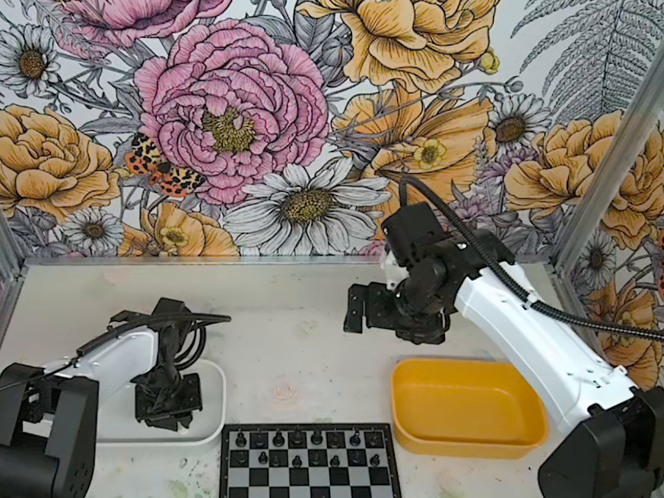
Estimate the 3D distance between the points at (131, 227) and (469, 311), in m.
0.816
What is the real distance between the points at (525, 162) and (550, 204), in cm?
13.8
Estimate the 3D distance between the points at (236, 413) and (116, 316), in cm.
35.1
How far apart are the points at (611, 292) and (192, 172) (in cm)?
84.9
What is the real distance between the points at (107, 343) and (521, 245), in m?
0.990
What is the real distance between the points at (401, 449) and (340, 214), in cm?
50.0
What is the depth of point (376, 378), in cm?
105.9
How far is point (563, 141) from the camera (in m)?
1.077
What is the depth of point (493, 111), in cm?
102.8
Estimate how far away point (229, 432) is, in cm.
96.3
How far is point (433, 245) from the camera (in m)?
0.627
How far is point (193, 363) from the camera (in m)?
0.884
